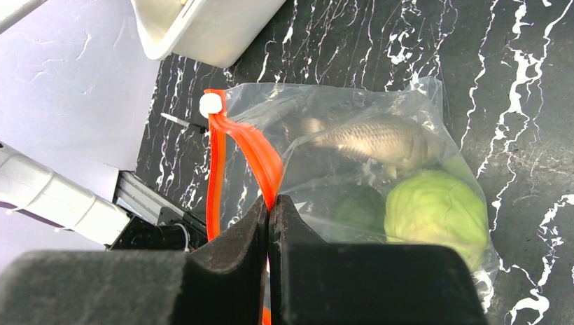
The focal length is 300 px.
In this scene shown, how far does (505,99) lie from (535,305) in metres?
0.19

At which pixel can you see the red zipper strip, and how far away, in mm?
[253,150], 140 mm

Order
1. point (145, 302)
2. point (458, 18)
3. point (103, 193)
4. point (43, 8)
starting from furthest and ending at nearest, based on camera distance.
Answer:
point (103, 193) → point (43, 8) → point (458, 18) → point (145, 302)

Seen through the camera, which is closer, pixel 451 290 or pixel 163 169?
pixel 451 290

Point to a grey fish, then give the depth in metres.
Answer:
[369, 139], 0.373 metres

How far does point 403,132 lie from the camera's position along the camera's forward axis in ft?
1.18

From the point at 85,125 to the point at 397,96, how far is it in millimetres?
666

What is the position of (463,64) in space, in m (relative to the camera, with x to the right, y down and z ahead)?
(0.191, -0.107, 0.327)

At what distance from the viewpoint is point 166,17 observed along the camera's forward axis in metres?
0.54

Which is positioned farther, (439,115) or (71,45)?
(71,45)

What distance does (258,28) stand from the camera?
501 mm

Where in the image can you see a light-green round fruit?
(437,215)

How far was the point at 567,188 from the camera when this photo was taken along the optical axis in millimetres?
265

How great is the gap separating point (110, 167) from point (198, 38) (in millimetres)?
472

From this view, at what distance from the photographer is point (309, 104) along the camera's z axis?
1.463 ft

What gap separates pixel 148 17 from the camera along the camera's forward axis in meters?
0.51

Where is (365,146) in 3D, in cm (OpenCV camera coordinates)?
(9.6, -1.9, 37.2)

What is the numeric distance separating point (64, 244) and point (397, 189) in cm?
76.6

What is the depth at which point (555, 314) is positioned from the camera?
0.855ft

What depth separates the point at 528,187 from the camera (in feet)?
0.92
